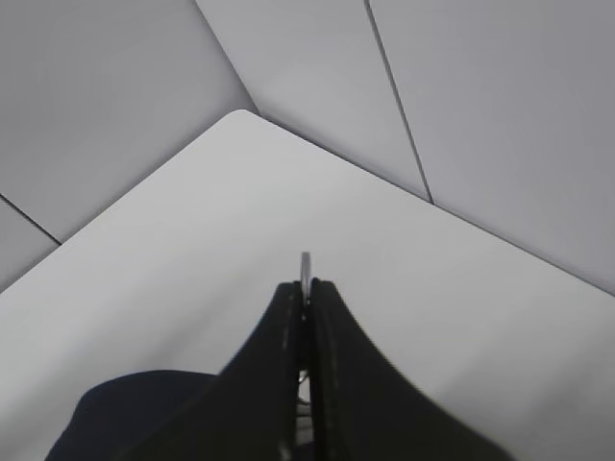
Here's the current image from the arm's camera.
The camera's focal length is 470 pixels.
- For this image, is pixel (x=214, y=109) less than 100 centimetres away from the camera?
= Yes
- Tell me the distance between the camera and pixel (x=462, y=322). Give it in cm. Number only.
= 35.3
- How far away from the viewer does pixel (x=134, y=179) sit, in cm? Number only.
= 71.2
- Depth-wise, which is further back, pixel (x=198, y=189) or pixel (x=599, y=424)?
= pixel (x=198, y=189)
- I need to know which is nearer the camera, pixel (x=124, y=190) or pixel (x=505, y=182).
= pixel (x=505, y=182)
- Determine the distance from pixel (x=124, y=190) to pixel (x=134, y=179). Give it in cm. Number only.
= 2.2
